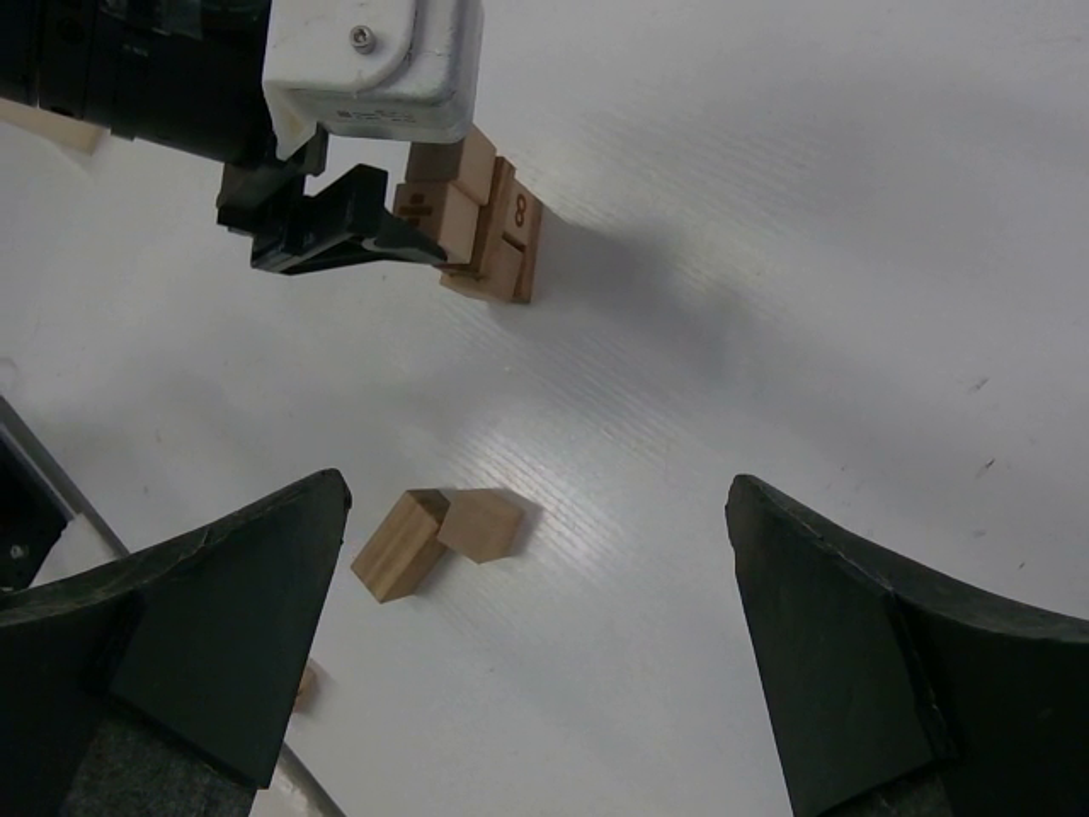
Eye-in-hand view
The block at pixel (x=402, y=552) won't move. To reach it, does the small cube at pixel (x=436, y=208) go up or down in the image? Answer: down
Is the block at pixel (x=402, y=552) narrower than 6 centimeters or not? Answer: yes
